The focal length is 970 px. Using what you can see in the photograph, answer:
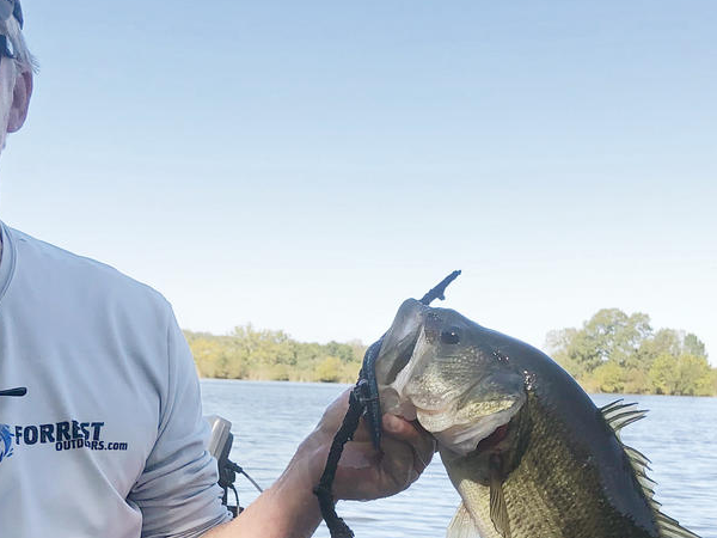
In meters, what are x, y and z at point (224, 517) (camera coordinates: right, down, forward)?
(-0.34, 0.63, 2.41)

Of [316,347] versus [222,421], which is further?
[316,347]

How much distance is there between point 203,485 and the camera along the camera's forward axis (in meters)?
2.36

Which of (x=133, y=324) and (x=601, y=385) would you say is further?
(x=601, y=385)

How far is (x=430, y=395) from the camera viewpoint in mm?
1740

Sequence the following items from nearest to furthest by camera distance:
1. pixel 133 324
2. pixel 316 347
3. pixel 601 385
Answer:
1. pixel 133 324
2. pixel 601 385
3. pixel 316 347

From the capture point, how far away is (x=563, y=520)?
1.88m

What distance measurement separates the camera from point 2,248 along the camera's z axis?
2.26 m

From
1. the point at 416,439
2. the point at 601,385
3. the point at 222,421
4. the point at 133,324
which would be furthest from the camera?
the point at 601,385

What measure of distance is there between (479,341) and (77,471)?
3.04ft

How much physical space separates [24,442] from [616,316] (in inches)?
388

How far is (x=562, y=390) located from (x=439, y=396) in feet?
0.89

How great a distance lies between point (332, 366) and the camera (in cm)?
792

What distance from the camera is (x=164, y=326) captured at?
7.77 ft

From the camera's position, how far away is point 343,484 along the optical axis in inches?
72.0

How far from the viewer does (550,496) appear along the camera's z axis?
186 centimetres

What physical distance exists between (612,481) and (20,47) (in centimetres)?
162

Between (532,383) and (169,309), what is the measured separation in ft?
3.27

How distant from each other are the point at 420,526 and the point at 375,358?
1071 cm

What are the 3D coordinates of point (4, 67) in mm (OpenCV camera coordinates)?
(-787, -447, 2133)

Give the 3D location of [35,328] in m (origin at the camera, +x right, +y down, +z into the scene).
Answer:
(-0.74, 0.13, 2.17)

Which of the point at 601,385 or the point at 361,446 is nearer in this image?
the point at 361,446

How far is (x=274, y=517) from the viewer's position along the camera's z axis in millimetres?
2011
